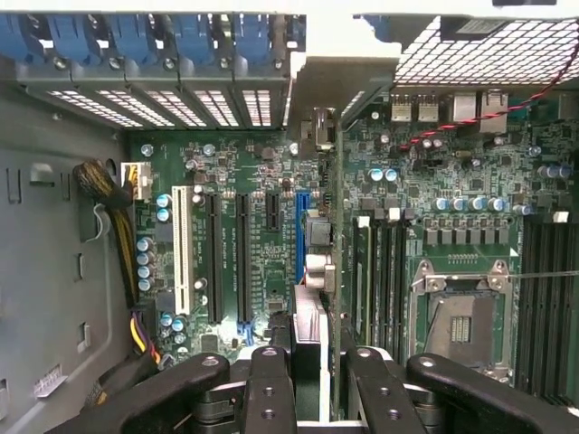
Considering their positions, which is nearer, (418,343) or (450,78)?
(450,78)

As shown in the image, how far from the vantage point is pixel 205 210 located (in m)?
0.240

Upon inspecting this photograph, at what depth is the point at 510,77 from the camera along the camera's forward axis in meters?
0.195

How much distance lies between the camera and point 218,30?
0.126 metres

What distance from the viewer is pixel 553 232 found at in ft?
0.824

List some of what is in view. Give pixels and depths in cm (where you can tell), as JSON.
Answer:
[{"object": "gpu", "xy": [323, 249]}, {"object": "motherboard", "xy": [453, 181], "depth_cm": 25.0}]

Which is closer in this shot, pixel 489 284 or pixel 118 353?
pixel 118 353

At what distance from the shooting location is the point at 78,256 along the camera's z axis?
0.188m

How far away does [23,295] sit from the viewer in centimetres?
14.6

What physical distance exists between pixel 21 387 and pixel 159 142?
15.7cm

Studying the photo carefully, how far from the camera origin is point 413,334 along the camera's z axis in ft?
0.841

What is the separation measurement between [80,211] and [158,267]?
0.071 meters

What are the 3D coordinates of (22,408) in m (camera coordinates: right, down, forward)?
(-0.110, 0.077, 0.145)

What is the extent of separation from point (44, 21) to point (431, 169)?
0.225 m

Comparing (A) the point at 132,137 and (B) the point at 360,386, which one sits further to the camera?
(A) the point at 132,137

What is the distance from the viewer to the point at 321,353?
0.372ft

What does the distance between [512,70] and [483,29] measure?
0.095 meters

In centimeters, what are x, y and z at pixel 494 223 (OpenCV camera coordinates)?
(14.7, 0.2, 25.3)
